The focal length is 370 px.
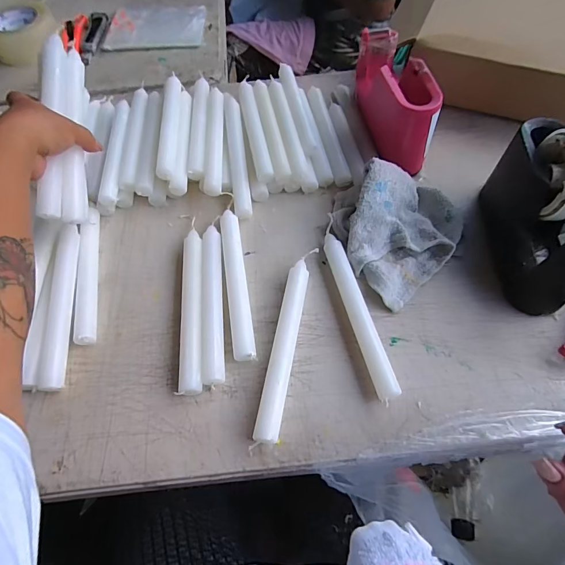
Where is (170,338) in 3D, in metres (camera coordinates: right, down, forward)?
(-0.121, 0.061, 0.404)

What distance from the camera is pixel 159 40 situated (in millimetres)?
699

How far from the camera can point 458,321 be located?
39.5cm

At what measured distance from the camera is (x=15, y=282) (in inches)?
10.33

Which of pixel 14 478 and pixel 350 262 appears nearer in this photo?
pixel 14 478

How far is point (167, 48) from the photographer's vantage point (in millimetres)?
694

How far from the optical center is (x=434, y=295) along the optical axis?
0.412 m

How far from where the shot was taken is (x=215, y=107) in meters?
0.551

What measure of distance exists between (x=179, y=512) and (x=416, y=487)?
0.985 ft

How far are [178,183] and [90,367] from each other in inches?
9.47

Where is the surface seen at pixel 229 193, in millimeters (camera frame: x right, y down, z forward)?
(-69, -115, 486)

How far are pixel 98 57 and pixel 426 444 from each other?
31.65 inches

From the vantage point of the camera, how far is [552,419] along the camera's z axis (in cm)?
34.1

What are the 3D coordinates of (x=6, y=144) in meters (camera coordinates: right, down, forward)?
(-0.227, -0.114, 0.309)

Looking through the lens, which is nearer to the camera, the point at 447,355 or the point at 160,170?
the point at 447,355

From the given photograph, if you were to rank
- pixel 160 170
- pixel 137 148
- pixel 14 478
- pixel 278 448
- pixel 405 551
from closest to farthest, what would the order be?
pixel 14 478
pixel 405 551
pixel 278 448
pixel 160 170
pixel 137 148

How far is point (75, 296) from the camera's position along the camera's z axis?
0.417 metres

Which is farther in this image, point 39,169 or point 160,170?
point 160,170

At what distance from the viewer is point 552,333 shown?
382mm

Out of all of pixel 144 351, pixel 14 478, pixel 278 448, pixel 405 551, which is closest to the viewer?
pixel 14 478

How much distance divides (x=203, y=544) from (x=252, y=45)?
106.8 cm

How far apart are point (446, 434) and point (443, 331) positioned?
0.102 m

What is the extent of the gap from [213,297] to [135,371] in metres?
0.110
